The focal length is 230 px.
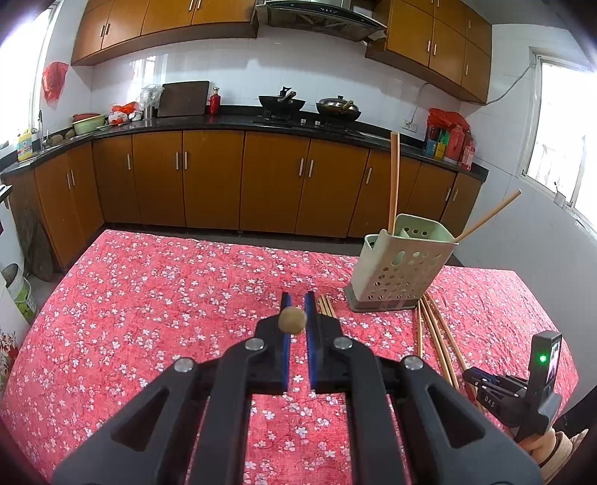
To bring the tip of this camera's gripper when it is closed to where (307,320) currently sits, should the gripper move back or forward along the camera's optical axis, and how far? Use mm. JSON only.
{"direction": "back", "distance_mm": 33}

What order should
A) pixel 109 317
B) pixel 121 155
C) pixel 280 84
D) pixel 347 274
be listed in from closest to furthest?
pixel 109 317 → pixel 347 274 → pixel 121 155 → pixel 280 84

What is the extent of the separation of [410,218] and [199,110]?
69.39 inches

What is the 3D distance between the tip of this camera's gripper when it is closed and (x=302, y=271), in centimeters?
26.3

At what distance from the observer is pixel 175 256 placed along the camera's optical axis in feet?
1.19

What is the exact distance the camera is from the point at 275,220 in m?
1.51

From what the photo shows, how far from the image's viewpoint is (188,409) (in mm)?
50

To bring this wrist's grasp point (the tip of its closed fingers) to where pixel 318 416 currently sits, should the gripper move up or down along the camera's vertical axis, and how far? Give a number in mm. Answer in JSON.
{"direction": "down", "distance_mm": 150}

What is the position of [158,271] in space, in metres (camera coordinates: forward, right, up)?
(0.327, -0.231, -0.045)

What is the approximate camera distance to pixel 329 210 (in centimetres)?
151.3

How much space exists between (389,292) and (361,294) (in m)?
0.05

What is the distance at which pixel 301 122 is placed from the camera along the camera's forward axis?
133.1 cm

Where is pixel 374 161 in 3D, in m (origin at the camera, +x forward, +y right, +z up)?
(1.335, 0.485, 0.520)

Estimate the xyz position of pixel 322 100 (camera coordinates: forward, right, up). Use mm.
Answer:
(1335, 172, 972)

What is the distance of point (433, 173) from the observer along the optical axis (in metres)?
1.40

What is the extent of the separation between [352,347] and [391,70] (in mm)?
2169

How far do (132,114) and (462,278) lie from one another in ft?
7.44

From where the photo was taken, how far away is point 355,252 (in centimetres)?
161.8

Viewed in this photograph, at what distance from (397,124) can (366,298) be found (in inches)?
76.99

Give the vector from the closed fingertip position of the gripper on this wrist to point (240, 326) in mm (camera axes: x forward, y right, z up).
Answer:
(150, -74, -73)

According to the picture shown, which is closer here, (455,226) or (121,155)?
(121,155)

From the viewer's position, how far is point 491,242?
1.39m

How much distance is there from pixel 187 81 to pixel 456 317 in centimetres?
205.8

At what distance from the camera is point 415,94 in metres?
1.54

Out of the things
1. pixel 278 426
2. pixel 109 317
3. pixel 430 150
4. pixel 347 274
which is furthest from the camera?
pixel 430 150

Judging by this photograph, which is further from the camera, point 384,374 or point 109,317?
point 109,317

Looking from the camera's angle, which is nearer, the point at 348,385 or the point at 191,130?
the point at 348,385
